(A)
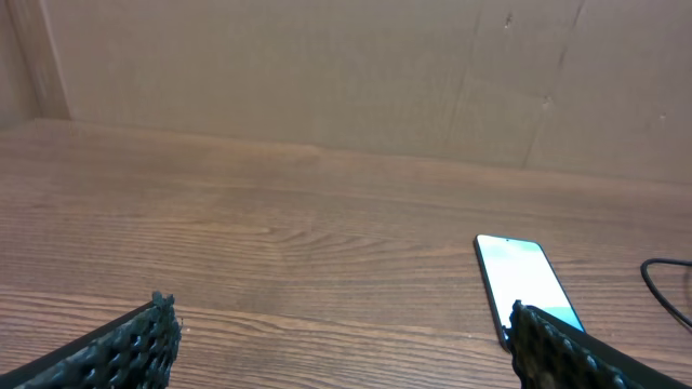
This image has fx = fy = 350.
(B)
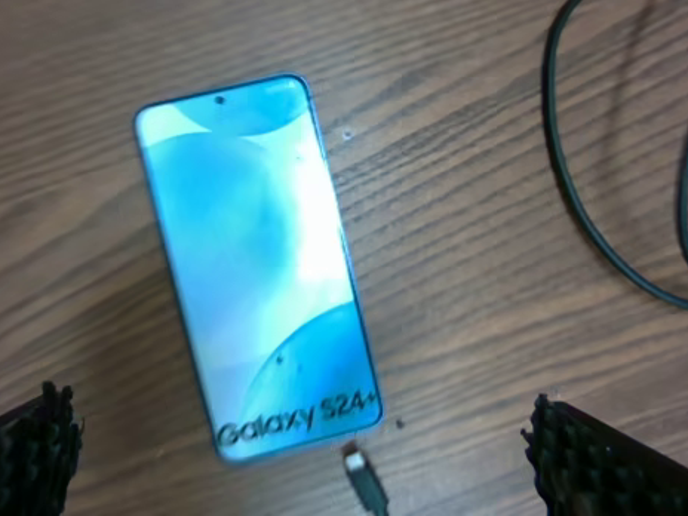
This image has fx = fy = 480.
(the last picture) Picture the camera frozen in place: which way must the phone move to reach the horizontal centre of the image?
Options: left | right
right
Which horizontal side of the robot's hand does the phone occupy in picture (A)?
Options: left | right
right
